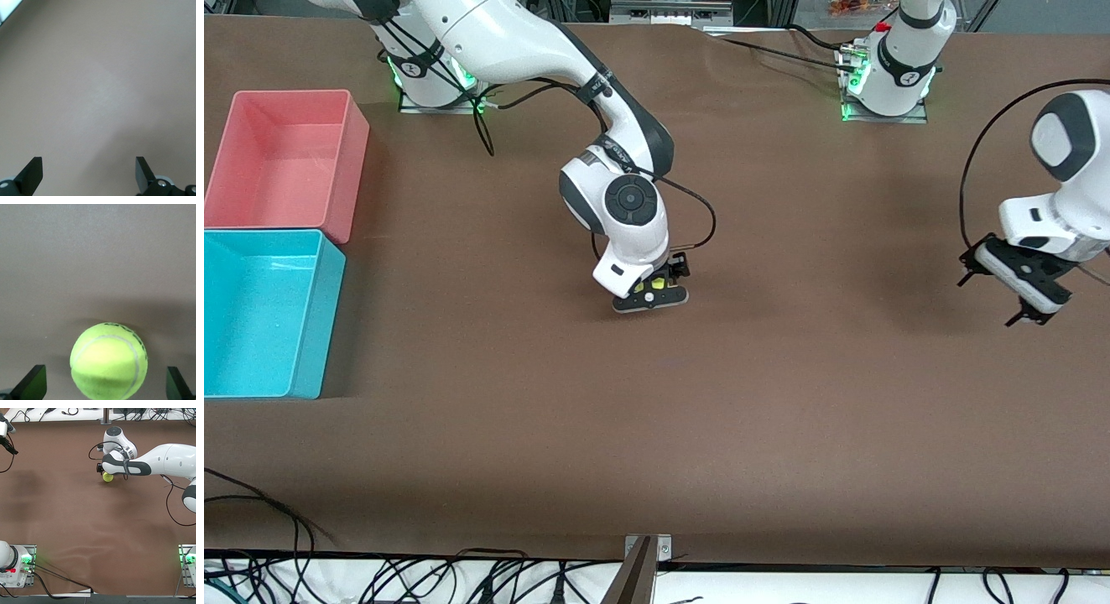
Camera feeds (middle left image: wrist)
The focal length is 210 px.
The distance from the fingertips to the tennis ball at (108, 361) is 0.9 cm.
